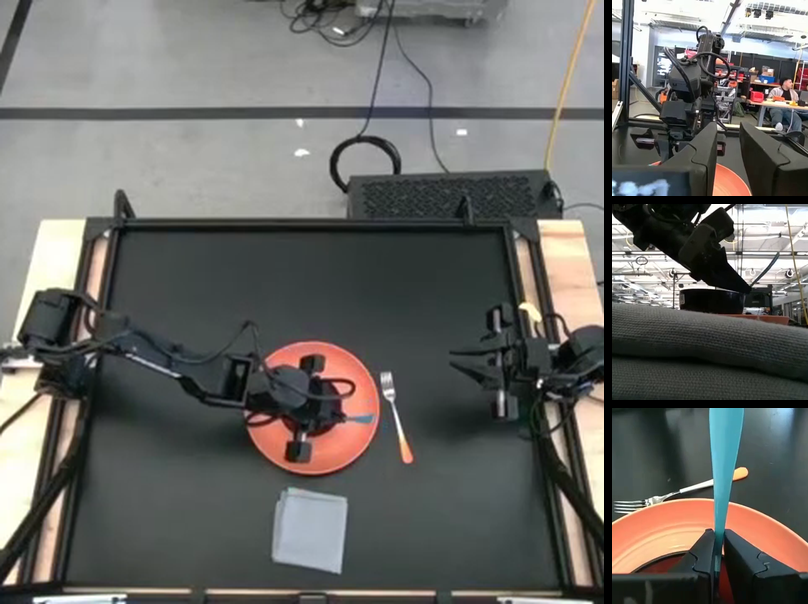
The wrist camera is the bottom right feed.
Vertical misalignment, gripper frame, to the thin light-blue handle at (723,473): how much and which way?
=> It's 43 millimeters up.
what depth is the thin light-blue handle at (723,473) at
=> About 80 millimeters.
